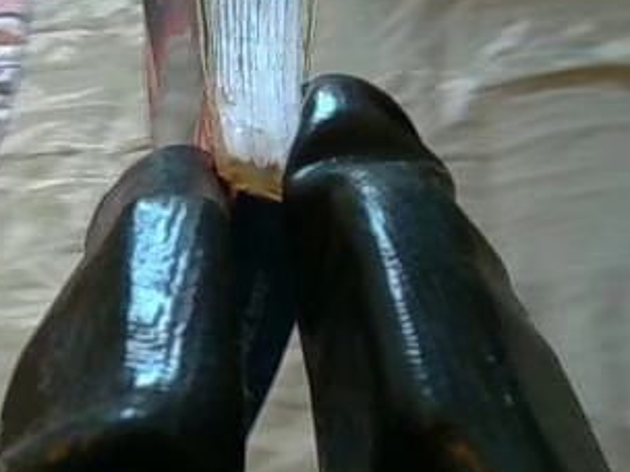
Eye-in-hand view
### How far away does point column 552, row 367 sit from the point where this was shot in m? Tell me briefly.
It's 0.076 metres away.

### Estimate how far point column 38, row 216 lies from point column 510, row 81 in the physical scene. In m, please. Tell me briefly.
roughly 0.394 metres

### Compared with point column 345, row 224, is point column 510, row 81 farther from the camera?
yes

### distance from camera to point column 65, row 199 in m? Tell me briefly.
Depth: 0.638 metres.

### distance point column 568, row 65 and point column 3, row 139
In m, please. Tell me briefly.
approx 0.479 metres

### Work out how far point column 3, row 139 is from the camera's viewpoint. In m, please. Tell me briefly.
Point column 3, row 139 sits about 0.692 metres away.

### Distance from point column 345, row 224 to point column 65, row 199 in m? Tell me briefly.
That's roughly 0.601 metres.

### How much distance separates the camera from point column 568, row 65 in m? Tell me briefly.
I'd say 0.700 metres.

